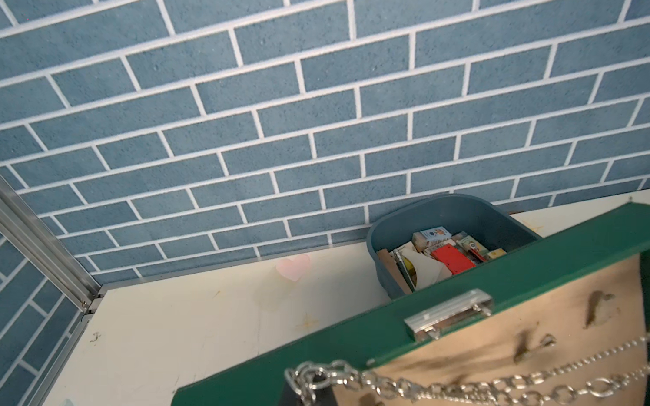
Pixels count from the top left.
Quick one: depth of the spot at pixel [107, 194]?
~15.6 in
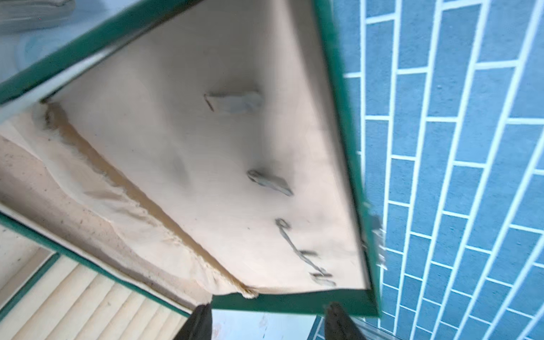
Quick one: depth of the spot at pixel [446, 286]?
~19.5 in
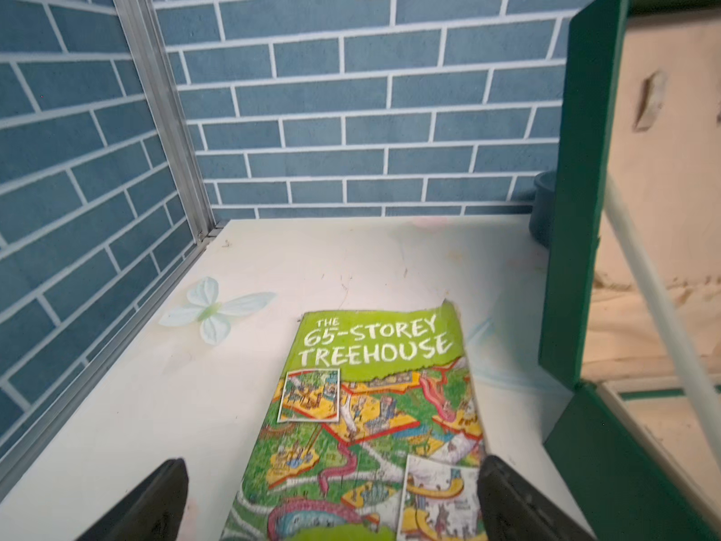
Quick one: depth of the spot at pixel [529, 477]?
~7.2 in
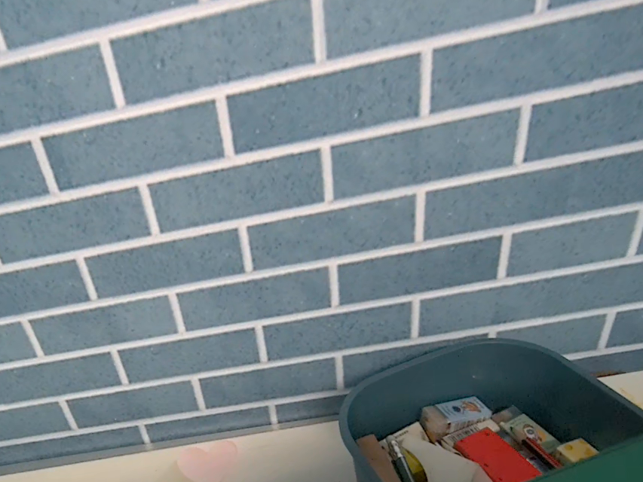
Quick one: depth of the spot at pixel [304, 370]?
~16.9 in
